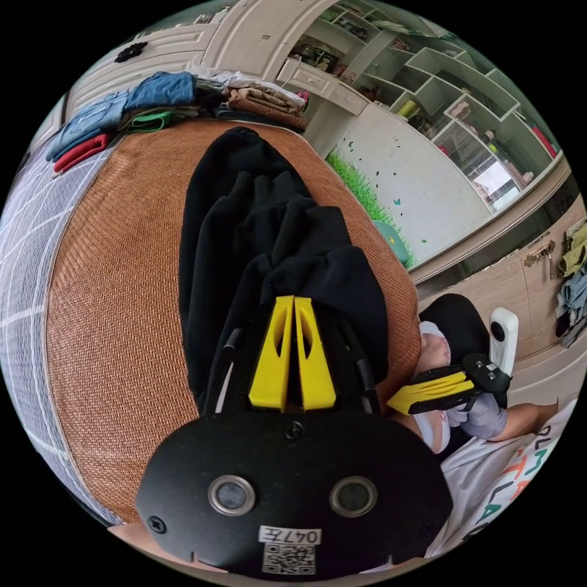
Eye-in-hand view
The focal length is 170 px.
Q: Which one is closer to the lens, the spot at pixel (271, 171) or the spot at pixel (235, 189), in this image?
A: the spot at pixel (235, 189)
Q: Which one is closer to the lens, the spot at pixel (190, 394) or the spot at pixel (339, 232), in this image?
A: the spot at pixel (190, 394)
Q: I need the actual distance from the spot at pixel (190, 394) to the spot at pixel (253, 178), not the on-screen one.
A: 323 millimetres
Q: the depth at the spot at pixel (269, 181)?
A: 240 millimetres
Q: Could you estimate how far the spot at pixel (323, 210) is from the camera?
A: 224 millimetres
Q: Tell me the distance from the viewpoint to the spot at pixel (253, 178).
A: 239 millimetres
